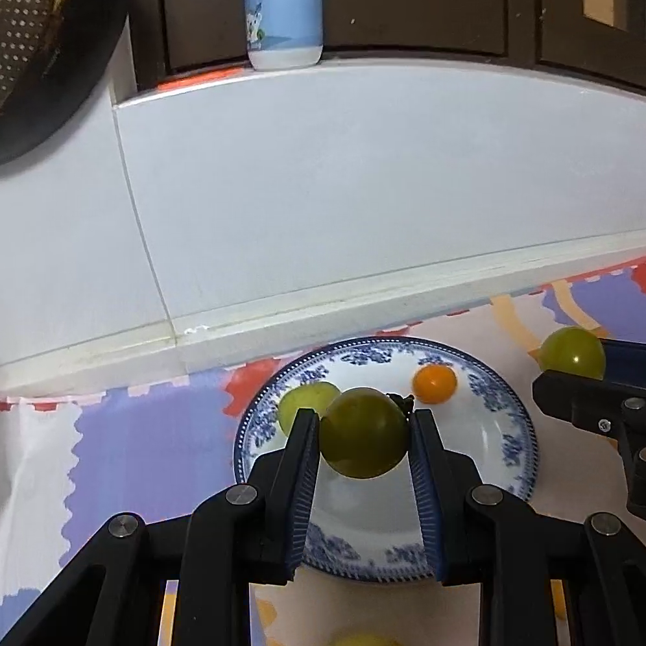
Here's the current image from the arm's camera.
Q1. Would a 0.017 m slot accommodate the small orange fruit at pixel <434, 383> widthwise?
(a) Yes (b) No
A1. b

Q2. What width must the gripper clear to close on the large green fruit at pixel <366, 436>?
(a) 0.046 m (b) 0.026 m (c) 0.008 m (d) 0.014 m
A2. b

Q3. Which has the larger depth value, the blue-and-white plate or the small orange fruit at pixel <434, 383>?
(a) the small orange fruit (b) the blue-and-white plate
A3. a

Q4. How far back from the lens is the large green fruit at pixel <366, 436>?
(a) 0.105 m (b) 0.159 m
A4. a

